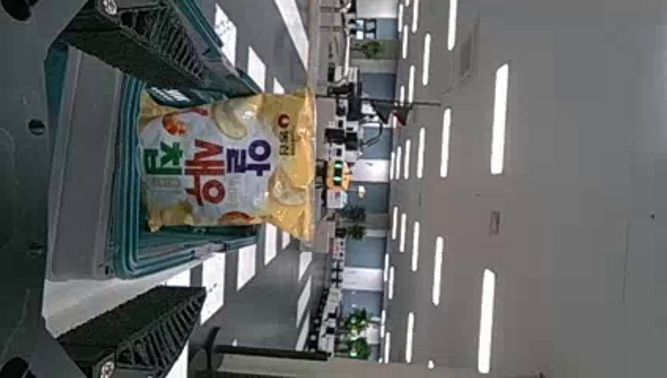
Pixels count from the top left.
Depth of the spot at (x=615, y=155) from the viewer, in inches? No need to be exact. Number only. 86
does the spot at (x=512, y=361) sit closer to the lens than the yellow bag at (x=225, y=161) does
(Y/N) N.
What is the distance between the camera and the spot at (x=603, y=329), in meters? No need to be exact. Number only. 2.20
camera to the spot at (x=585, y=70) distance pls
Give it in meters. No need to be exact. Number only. 2.56
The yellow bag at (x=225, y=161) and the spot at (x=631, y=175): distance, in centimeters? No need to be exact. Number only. 255
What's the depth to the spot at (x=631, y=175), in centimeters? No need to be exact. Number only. 205
